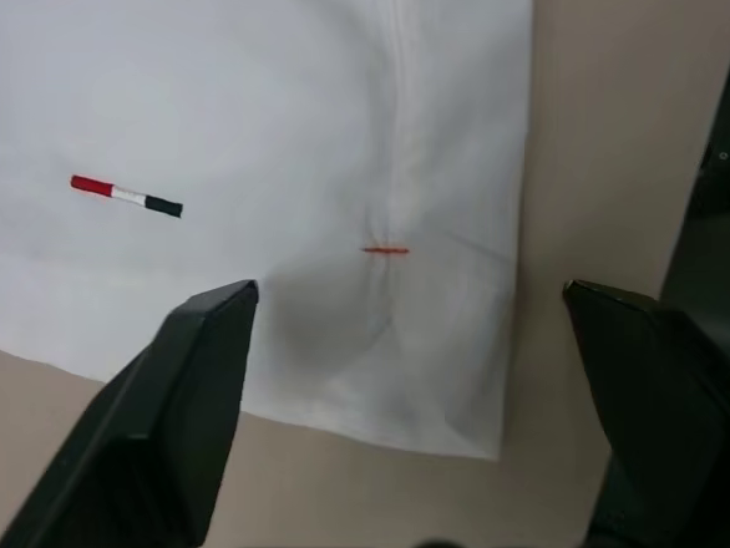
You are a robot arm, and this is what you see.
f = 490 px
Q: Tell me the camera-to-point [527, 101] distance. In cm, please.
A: 10.6 cm
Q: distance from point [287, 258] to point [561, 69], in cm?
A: 7.4 cm
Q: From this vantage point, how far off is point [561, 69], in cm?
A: 10.6 cm
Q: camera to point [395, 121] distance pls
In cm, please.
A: 11.0 cm
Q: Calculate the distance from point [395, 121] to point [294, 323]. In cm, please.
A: 5.3 cm
